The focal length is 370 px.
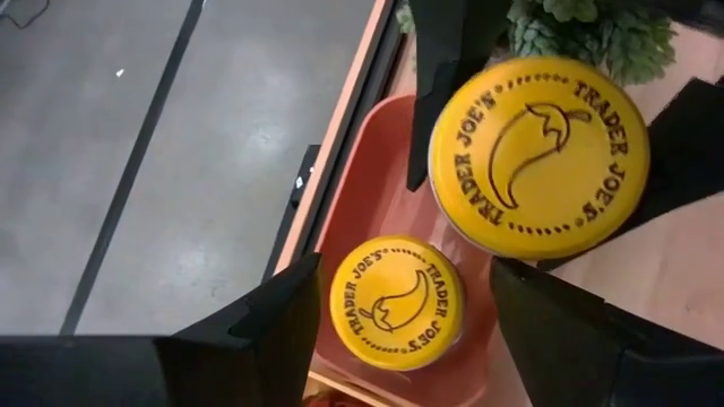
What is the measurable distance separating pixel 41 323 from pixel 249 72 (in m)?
1.345

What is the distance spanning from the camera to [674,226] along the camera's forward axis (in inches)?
8.18

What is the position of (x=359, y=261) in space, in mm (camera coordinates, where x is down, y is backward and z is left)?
(21, -139, 2)

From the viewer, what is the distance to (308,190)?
0.283 meters

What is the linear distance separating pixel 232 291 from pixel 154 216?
474 mm

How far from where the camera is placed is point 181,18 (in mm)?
1615

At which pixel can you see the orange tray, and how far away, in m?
(373, 215), 0.253 m

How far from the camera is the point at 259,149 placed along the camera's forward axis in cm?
138.2

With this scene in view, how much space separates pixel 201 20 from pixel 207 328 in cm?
189.4

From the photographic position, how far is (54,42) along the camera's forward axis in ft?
6.025

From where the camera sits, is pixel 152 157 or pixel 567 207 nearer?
pixel 567 207

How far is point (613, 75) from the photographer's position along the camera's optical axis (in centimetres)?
15.6

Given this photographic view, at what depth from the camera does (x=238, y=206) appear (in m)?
1.359

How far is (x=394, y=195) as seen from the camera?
25.7 cm

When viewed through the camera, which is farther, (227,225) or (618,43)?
(227,225)

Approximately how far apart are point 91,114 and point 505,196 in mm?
2067

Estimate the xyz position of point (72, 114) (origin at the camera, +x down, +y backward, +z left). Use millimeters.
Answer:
(-432, -1687, 1362)

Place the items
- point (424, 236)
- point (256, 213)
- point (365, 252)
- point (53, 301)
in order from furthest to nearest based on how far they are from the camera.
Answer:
1. point (53, 301)
2. point (256, 213)
3. point (424, 236)
4. point (365, 252)
